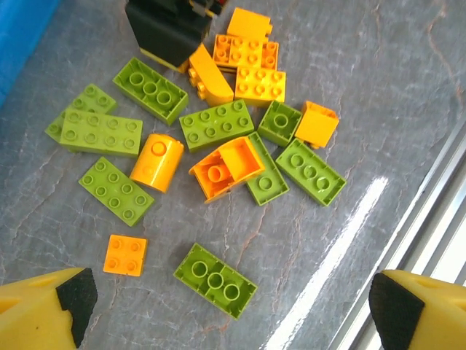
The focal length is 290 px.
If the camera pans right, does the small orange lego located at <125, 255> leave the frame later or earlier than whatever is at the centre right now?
earlier

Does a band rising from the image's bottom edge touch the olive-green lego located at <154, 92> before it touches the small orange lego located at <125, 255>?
no

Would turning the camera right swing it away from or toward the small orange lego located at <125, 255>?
away from

